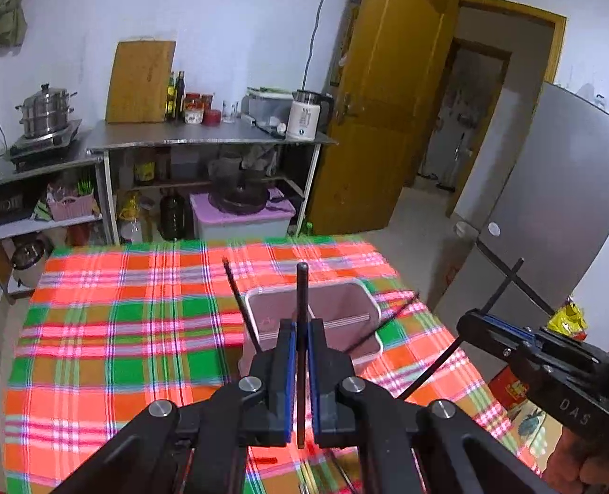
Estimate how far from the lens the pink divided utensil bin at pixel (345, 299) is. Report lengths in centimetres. 37.0 cm
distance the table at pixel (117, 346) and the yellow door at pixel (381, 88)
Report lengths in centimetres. 173.2 cm
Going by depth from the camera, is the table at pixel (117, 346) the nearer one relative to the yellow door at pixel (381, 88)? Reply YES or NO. YES
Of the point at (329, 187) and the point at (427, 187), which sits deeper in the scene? The point at (427, 187)
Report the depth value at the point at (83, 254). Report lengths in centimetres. 46.6 cm
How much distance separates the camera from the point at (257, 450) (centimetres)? 28.0 cm
